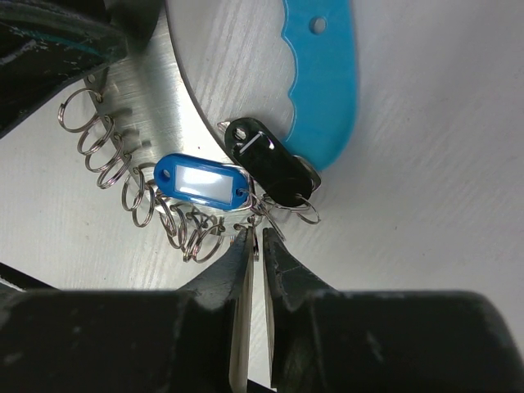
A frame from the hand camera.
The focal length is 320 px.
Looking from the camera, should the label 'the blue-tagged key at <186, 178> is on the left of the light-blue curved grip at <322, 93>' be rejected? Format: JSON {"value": "no"}
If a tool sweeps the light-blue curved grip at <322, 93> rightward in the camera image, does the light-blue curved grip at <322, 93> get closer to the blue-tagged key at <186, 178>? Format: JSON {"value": "no"}
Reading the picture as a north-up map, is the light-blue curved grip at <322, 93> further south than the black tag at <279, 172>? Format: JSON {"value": "no"}
